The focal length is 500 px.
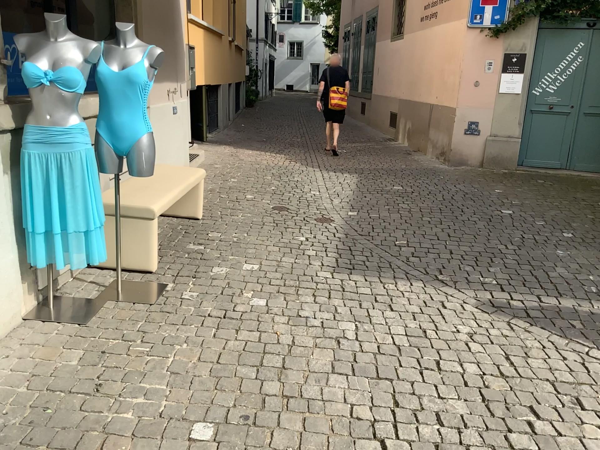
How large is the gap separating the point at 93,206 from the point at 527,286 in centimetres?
303

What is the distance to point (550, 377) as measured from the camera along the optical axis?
257cm

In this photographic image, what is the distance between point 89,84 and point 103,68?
0.13m

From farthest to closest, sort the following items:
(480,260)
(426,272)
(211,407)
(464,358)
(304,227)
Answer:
(304,227) > (480,260) > (426,272) > (464,358) > (211,407)

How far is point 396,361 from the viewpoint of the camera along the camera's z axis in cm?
261

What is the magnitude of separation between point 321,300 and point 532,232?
2782 mm

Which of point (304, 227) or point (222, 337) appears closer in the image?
point (222, 337)

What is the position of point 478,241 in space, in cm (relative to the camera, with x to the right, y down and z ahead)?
(169, 15, 461)

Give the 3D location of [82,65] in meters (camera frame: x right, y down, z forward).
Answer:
(-1.06, -0.80, 2.49)

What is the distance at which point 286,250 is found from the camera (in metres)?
4.12

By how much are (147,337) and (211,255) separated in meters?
1.28

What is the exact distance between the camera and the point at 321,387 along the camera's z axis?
2.33 meters

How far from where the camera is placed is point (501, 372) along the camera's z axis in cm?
258

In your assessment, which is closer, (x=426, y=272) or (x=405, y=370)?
(x=405, y=370)

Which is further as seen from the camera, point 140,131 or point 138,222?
point 138,222

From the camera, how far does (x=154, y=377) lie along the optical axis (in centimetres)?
229

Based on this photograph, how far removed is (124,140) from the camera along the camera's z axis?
2.78 metres

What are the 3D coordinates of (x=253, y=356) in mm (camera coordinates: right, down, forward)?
(-212, 662, 2525)

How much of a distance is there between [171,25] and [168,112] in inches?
31.6

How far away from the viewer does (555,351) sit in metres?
2.82

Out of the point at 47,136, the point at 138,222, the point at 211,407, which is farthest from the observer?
the point at 138,222

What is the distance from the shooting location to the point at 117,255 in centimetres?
315

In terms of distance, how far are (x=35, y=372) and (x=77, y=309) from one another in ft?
2.02
